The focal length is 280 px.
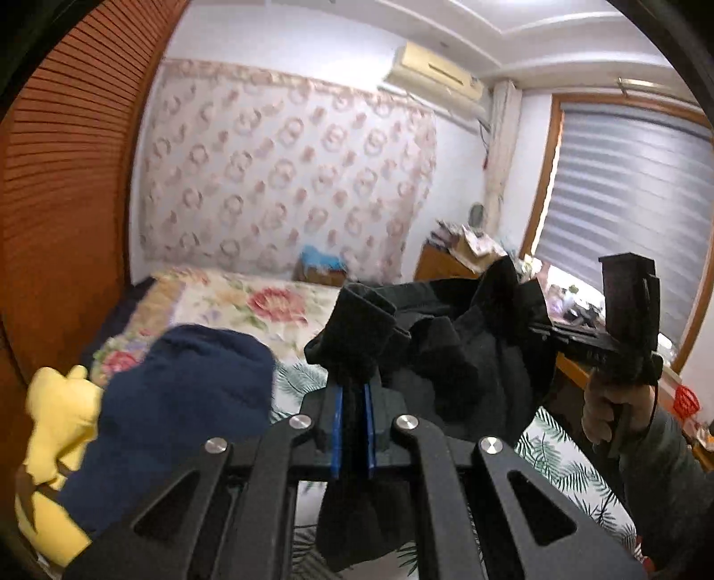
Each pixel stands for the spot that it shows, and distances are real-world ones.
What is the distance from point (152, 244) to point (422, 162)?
7.121 feet

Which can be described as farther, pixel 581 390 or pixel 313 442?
pixel 581 390

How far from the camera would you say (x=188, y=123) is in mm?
1331

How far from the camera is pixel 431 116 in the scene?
181.8 cm

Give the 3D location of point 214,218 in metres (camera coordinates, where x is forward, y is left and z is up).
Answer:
(1.697, 0.982, 0.554)

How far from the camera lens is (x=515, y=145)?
5.742 ft

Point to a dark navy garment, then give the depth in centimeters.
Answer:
(188, 411), 19.0 centimeters

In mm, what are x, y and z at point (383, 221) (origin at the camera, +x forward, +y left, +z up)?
(2094, -226, 601)

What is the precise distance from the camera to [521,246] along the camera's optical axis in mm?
1801

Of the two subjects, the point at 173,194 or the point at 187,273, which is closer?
the point at 187,273

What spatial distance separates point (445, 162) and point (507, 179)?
1.808ft

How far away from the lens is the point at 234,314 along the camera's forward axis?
1.012 meters

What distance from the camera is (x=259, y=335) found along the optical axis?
939 millimetres

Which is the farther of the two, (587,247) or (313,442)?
(587,247)

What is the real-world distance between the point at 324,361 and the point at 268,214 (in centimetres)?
191.5

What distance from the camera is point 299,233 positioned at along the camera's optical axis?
195.5 centimetres

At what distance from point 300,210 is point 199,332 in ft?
5.804

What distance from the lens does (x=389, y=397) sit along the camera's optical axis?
0.096 metres

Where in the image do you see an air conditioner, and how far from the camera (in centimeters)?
(435, 74), 149.6 centimeters
